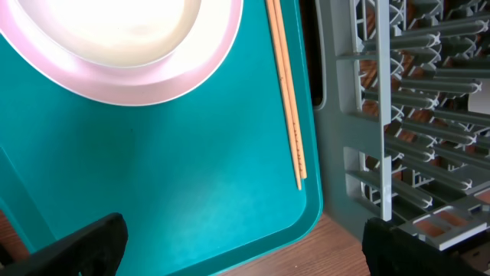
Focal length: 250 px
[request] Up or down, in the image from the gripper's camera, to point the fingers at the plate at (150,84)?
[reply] up
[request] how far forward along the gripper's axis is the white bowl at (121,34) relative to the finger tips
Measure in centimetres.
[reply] 15.7
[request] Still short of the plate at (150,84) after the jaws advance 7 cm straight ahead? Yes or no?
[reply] yes
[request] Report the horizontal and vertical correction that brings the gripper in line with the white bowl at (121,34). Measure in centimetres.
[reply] left: 10.6, up: 5.9
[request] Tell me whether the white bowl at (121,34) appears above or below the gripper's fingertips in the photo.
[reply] above
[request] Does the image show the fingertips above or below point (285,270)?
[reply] above
